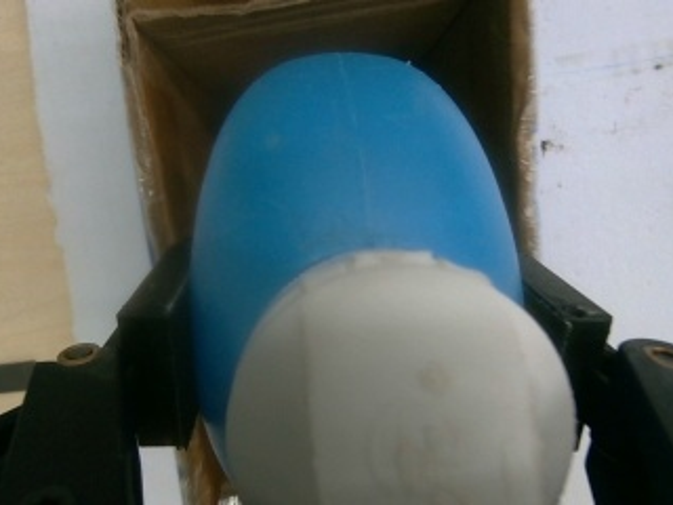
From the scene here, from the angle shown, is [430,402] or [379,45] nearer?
[430,402]

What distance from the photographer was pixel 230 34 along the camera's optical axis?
125mm

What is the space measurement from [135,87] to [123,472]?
9.4 cm

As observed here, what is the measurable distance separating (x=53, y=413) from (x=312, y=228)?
44 millimetres

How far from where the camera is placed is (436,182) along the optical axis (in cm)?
7.8

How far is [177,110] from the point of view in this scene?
0.138 metres

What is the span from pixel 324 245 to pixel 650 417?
0.166 ft

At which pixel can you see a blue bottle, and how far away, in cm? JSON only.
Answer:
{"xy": [354, 198], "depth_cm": 7.3}

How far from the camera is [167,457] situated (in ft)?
0.955

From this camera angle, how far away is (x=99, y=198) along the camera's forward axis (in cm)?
28.3

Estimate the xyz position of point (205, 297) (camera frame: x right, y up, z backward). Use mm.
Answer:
(-23, -8, -78)

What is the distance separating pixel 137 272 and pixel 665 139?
12.96 inches

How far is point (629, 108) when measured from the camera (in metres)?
0.278

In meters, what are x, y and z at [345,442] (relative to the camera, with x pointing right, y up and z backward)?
(0.001, -0.022, -0.052)

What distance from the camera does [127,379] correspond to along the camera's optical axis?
70 millimetres

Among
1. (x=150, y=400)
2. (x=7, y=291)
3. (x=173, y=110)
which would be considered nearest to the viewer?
(x=150, y=400)

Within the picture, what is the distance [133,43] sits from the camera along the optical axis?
0.108 m

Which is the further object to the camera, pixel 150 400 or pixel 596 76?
pixel 596 76
